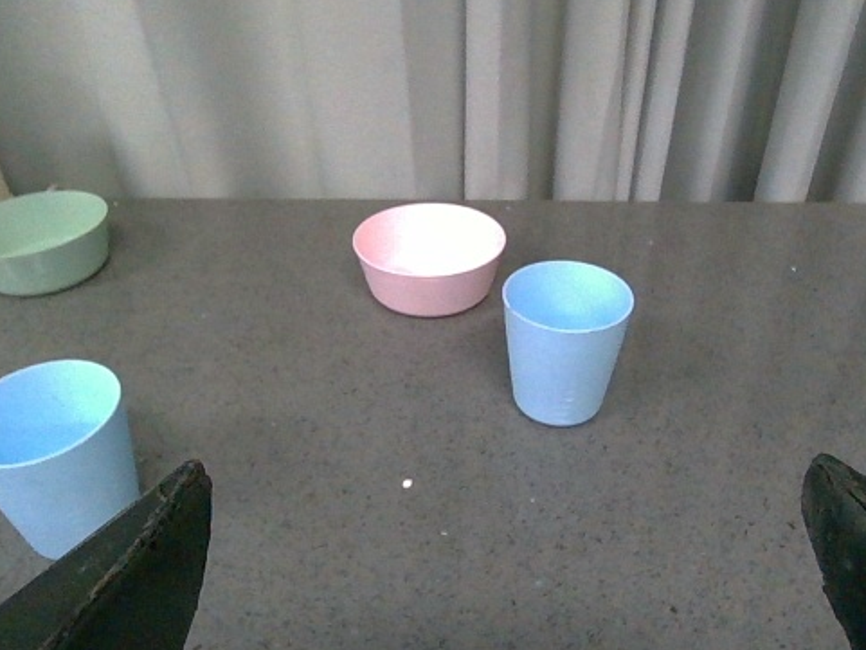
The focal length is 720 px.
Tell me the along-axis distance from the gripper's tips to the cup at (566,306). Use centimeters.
32.8 cm
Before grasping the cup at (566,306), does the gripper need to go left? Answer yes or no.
no
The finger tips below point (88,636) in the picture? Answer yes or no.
no
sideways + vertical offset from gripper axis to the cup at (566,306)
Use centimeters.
right 6.9 cm, then down 15.6 cm
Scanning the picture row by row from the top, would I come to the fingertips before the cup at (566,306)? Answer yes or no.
no
